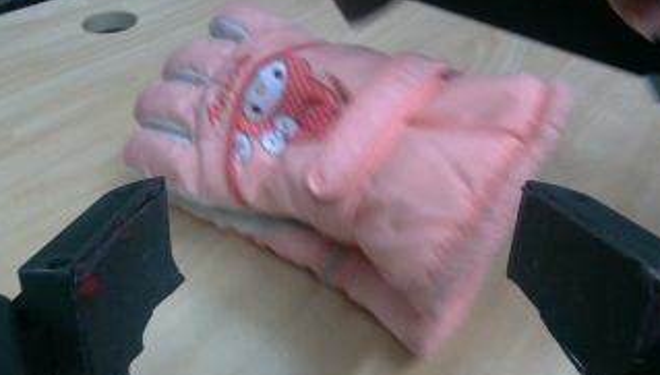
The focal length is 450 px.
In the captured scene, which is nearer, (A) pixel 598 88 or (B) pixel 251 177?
(B) pixel 251 177

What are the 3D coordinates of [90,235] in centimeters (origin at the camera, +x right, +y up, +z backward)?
(-4.0, -0.8, -7.1)

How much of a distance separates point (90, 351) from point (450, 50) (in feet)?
1.30

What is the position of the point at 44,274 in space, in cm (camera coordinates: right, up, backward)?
(-4.1, -1.2, -6.2)

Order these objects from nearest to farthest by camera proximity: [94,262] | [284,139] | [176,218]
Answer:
[94,262]
[284,139]
[176,218]

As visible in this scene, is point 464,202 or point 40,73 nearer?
point 464,202

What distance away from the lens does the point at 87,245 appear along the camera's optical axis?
6.9cm

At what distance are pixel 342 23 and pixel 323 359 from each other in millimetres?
333

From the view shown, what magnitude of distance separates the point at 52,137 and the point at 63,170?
3.8 cm

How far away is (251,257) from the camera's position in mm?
227

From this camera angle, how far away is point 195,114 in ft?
0.69

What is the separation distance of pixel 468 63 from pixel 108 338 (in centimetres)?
38.0

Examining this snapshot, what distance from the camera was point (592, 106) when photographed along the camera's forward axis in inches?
13.99

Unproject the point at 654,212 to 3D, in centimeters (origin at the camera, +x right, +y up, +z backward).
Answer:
(19.1, -1.5, -27.7)

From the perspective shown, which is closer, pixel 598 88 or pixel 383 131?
pixel 383 131

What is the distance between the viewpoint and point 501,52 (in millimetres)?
411

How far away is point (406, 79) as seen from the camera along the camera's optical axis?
0.18 metres

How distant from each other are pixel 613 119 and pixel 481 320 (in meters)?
0.22

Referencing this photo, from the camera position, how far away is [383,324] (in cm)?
20.1

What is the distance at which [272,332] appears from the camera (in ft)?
0.66

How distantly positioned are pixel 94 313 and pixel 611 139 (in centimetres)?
35.2

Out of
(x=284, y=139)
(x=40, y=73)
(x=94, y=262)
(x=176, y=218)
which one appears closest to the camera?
(x=94, y=262)

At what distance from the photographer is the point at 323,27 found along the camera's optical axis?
42.2cm
